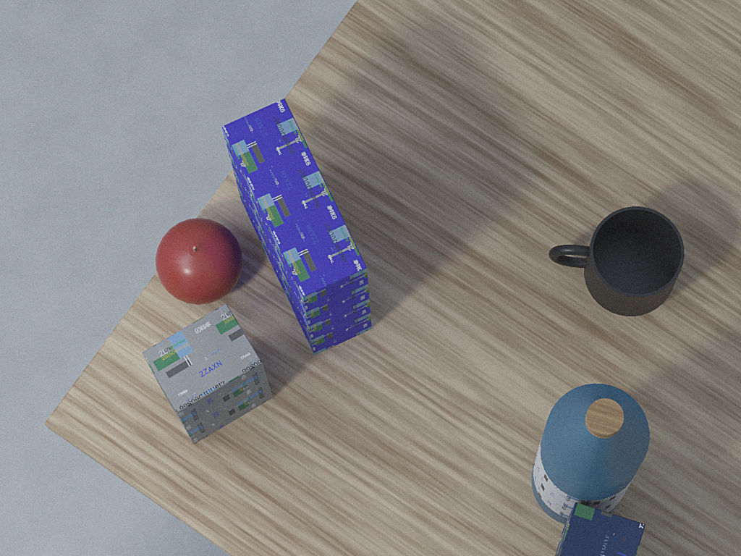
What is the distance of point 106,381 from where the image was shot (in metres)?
2.132

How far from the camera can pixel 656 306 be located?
212.9 cm

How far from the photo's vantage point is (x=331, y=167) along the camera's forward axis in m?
2.182

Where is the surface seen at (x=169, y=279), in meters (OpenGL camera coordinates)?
(-0.189, -0.002, -2.094)

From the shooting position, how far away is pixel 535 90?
86.55 inches

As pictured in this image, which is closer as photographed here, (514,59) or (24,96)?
(514,59)

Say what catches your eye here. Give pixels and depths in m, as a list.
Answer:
- box [209, 373]: 1.973 m

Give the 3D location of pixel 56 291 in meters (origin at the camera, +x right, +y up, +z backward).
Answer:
(-0.414, -0.018, -2.931)

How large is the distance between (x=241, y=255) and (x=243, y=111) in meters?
0.898

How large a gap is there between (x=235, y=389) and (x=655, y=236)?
443 mm

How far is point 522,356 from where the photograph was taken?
2131 millimetres

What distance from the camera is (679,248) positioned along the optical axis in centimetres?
208.8

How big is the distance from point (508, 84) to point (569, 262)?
198mm

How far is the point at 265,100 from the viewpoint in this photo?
9.819 ft

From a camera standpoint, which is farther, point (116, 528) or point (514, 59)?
point (116, 528)

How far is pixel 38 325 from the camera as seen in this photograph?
292.0 centimetres

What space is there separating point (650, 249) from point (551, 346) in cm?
13.6

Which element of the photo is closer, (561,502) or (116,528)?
(561,502)
